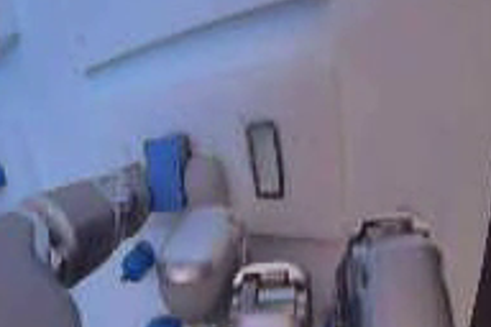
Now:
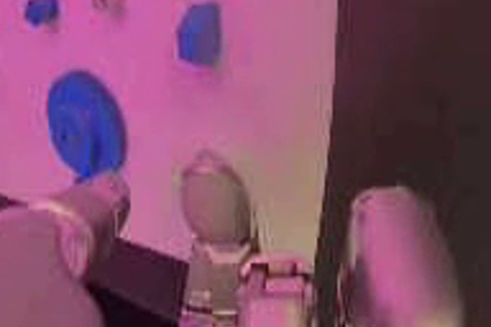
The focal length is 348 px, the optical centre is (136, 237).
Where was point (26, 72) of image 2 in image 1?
[114, 303]
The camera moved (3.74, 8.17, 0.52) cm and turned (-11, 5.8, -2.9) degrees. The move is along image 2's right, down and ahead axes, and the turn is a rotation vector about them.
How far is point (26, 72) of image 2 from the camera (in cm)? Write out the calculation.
Same point in image 1: (114, 303)
Lens distortion: too large to triangulate
Depth by eye ≈ 22.6 cm
